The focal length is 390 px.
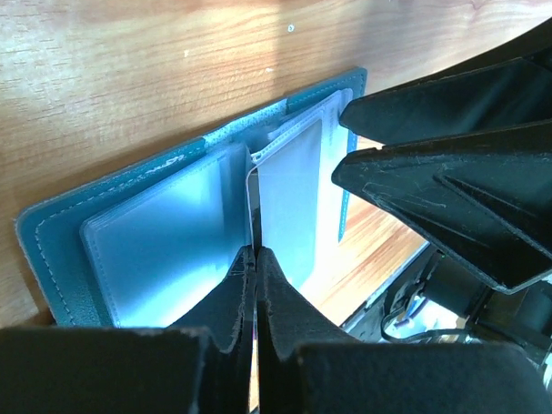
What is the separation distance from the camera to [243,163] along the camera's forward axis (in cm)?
13.8

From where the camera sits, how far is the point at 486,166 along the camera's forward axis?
0.431 ft

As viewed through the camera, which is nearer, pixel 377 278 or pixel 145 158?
pixel 145 158

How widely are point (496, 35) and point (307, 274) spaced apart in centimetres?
26.5

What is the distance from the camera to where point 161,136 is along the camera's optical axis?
0.117 metres

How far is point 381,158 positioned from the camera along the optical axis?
139mm

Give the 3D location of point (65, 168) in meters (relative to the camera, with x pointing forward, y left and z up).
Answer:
(0.098, 0.054, 0.010)

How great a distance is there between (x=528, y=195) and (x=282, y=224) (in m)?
0.088

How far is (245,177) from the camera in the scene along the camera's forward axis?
0.459 ft

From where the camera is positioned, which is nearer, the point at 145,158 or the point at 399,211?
the point at 145,158

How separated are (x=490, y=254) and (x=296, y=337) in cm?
11.6

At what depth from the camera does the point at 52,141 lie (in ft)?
0.304

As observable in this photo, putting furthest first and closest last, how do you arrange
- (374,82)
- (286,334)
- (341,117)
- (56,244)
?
1. (374,82)
2. (341,117)
3. (56,244)
4. (286,334)

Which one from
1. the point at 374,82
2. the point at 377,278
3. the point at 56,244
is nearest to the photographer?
the point at 56,244

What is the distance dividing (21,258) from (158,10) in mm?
74

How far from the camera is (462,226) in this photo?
15.3 cm

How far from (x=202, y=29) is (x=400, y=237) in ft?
1.007

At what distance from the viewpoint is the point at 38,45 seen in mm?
82

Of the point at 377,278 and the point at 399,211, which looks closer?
the point at 399,211

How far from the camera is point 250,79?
0.443 ft

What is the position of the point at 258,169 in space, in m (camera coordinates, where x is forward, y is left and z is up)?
(0.136, 0.006, 0.013)

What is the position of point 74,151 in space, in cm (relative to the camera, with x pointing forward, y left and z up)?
(9.8, 5.2, 1.4)

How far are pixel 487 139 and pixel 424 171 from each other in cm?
2.1
